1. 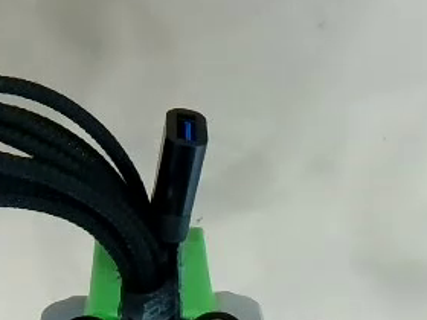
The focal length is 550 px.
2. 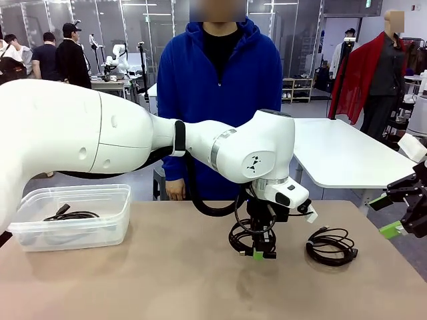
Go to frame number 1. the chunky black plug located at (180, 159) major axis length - 3.4 cm
